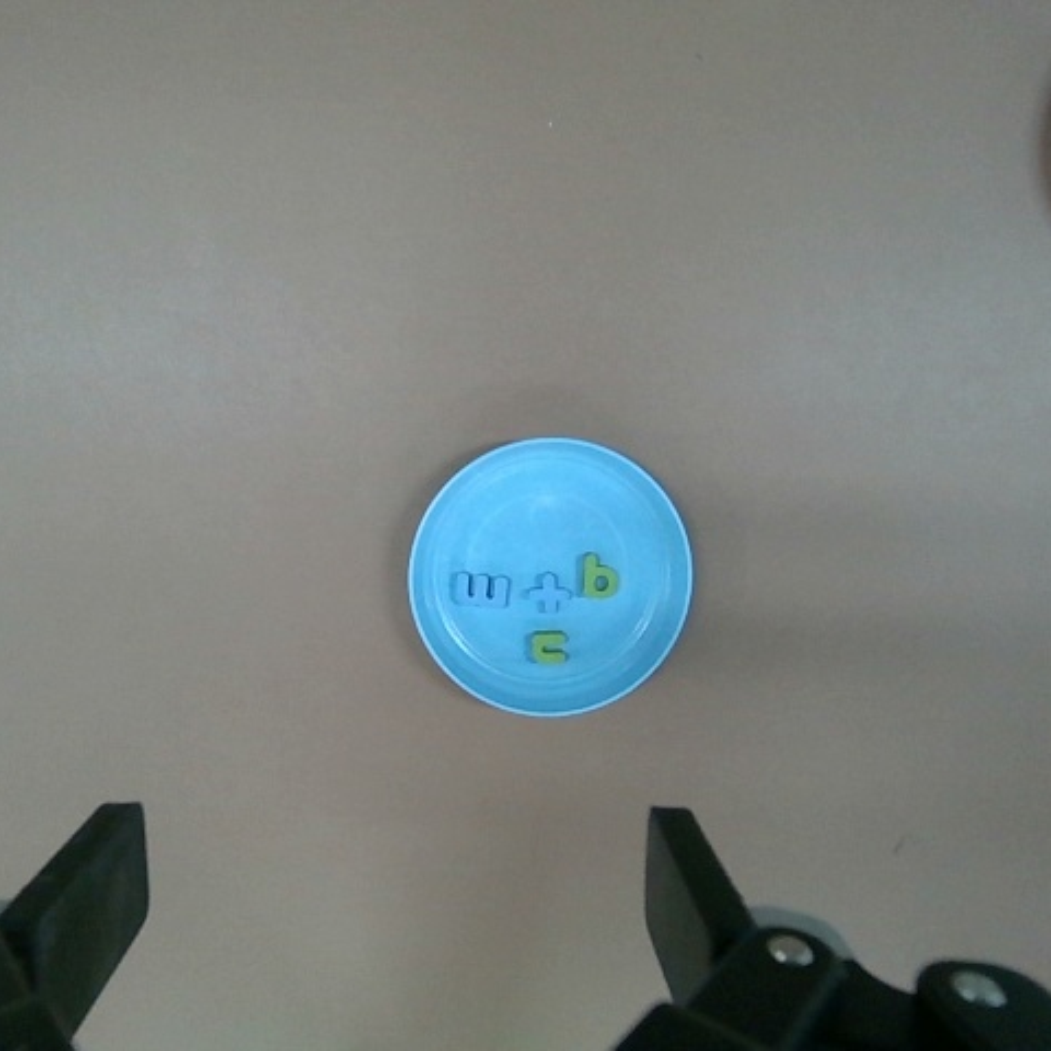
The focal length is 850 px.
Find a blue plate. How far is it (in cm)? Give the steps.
Position in the image: (552, 552)
Edges: (410, 576), (690, 576)
Size in pixels = 690 − 410 = 280 px
True size ≈ 19.8 cm
Distance = focal length × true size ÷ size in pixels = 850 × 19.8 ÷ 280 = 60.1 cm
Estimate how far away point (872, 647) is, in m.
0.637
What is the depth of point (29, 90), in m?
0.572
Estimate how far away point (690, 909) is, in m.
0.121
